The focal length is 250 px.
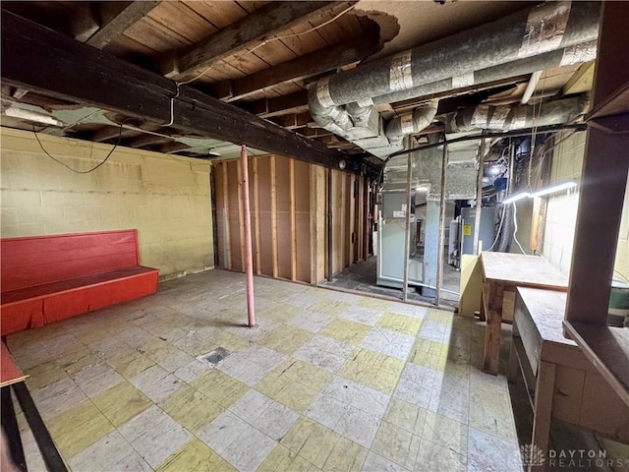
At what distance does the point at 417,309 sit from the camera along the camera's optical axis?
3342 mm

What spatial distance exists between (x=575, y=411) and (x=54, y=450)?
2751mm

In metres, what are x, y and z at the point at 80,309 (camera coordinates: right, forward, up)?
(-3.07, 3.23, -0.96)

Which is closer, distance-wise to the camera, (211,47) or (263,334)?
(211,47)

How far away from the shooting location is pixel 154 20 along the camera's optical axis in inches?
52.0

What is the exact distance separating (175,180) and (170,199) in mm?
380

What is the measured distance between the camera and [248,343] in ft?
8.36

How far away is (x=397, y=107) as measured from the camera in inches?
93.6

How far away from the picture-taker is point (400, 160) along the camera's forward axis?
3.78 metres

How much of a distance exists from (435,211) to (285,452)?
10.8ft

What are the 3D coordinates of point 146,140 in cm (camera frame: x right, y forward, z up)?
(-247, 364, 141)

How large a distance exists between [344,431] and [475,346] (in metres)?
1.67

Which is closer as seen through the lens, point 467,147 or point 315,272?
point 467,147

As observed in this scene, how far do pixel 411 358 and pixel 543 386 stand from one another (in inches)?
49.1

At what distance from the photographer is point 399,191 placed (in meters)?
3.92

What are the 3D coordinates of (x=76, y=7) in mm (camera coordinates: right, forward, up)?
(-1207, 1250, 1157)

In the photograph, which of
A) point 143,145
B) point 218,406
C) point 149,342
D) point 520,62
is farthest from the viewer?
point 143,145

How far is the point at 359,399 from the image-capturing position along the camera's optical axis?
1.80 m

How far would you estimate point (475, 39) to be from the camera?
1217 mm

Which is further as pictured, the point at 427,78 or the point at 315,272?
the point at 315,272

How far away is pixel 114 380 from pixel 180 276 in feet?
10.4

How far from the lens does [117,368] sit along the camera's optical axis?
2.18 metres

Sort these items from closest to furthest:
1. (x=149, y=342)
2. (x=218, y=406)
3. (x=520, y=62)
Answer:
(x=520, y=62) < (x=218, y=406) < (x=149, y=342)
